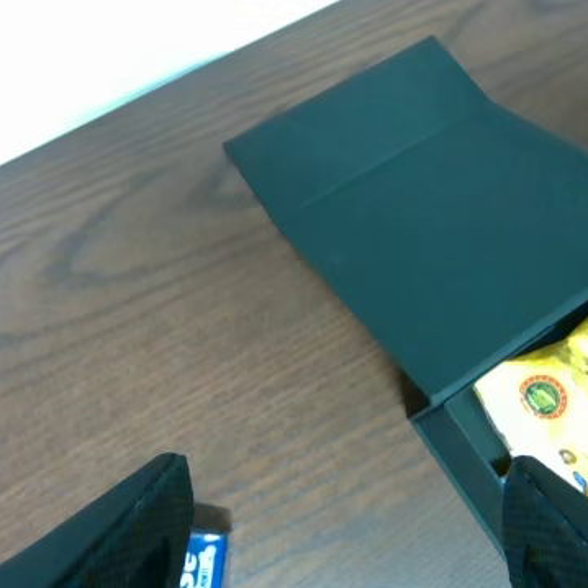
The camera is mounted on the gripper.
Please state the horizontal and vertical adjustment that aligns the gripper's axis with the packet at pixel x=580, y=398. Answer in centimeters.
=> Right by 13.7 cm, down by 11.7 cm.
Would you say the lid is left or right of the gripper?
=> Right.
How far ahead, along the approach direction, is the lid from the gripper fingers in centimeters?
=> Approx. 25.7 cm.
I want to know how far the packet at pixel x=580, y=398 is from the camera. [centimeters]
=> Approx. 30.6 cm.
